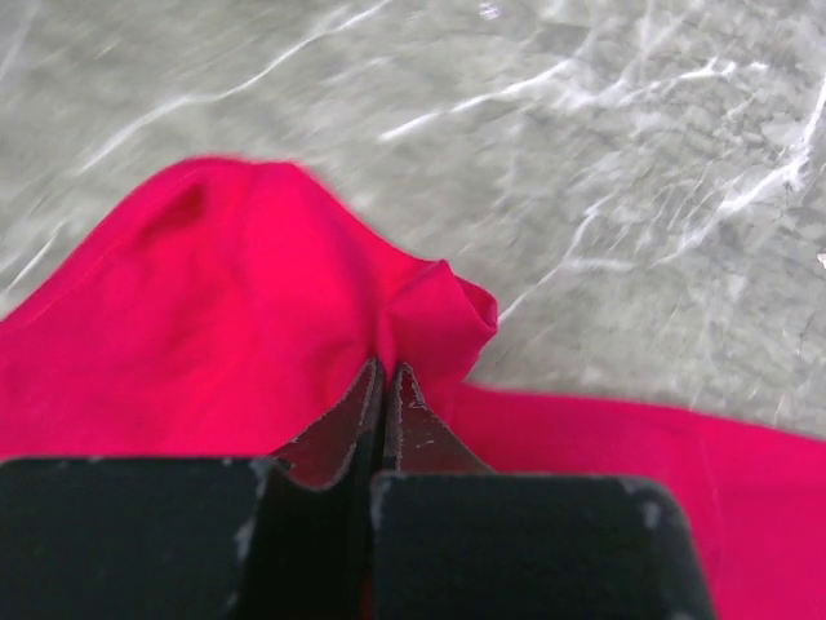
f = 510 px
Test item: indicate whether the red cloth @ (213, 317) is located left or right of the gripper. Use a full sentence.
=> To reach the red cloth @ (213, 317), the hand has to go left.
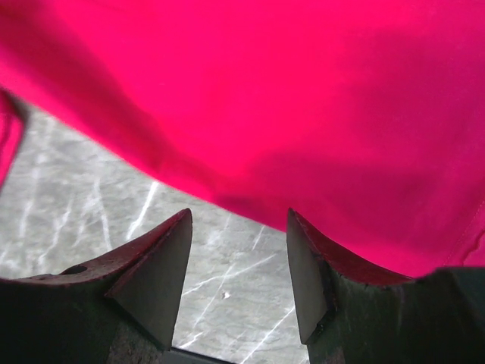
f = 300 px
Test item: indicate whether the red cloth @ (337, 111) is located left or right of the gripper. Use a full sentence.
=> To reach the red cloth @ (337, 111), the hand has to go right.
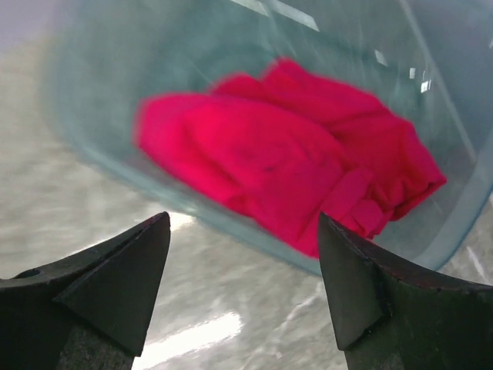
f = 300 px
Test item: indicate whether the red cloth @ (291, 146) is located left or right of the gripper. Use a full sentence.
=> To reach the red cloth @ (291, 146), the hand has to go right.
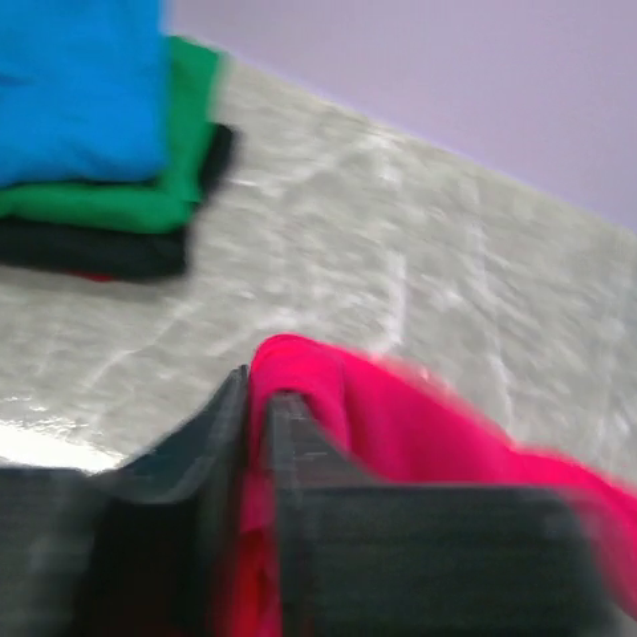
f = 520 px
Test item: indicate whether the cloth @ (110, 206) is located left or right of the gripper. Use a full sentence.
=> To reach the cloth @ (110, 206), the hand has to go left.
